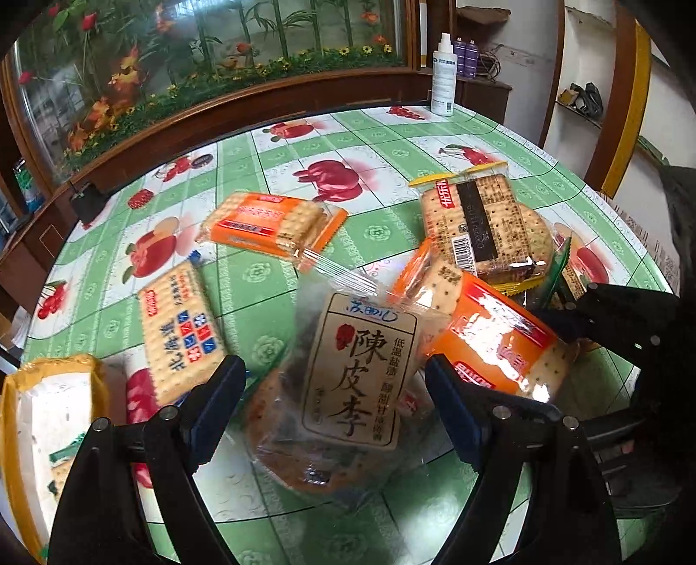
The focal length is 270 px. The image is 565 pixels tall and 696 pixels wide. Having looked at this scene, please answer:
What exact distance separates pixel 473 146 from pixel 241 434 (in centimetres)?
43.0

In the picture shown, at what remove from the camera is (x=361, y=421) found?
92mm

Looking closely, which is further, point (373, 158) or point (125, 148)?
point (125, 148)

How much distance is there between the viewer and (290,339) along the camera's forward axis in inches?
6.35

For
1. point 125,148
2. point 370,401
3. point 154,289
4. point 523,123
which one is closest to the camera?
point 370,401

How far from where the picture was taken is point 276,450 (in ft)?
0.346

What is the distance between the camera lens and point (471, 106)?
981 mm

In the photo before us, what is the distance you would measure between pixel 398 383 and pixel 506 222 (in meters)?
0.125

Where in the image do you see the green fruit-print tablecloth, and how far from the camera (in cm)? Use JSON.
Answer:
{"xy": [392, 148], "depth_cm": 30.9}

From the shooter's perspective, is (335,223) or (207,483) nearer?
(207,483)

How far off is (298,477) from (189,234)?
23.5cm

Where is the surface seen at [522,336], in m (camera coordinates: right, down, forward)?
(0.092, 0.025, 0.107)

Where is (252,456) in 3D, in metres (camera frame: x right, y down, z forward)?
(-0.044, 0.092, 0.118)

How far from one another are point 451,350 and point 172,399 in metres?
0.152

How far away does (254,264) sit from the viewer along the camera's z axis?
0.203 m

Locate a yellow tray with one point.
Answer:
[26, 435]

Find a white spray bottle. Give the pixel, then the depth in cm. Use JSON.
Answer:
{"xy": [443, 83], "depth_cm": 35.0}

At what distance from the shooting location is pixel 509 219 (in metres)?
0.143

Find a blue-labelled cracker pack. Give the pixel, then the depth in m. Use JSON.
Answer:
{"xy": [179, 335], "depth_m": 0.147}

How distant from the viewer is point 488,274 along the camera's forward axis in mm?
136

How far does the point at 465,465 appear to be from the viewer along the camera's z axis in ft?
0.345
